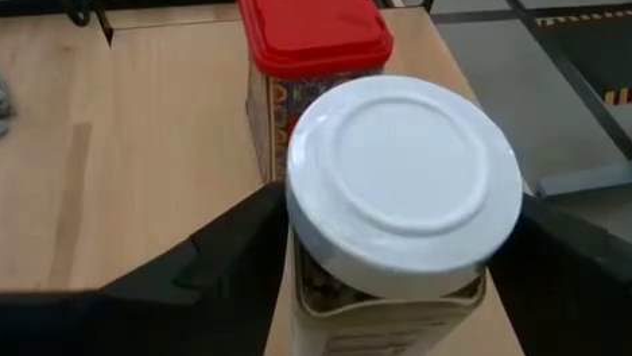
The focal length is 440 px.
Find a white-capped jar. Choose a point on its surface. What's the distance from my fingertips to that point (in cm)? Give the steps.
Where the fingertips would meet: pixel (384, 206), depth ≈ 10.9 cm
White-capped jar: pixel (403, 182), depth ≈ 8.1 cm
Forward = object depth - fingertip depth = 8.1 - 10.9 = -2.8 cm
Right of the fingertips ≈ 0.1 cm
Down from the fingertips ≈ -0.9 cm
Total distance = sqrt(forward^2 + right^2 + down^2) = sqrt((-2.8)^2 + 0.1^2 + (-0.9)^2) = 2.9 cm
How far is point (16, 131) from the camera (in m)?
0.370
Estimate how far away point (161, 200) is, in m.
0.184
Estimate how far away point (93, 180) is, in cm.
34.8
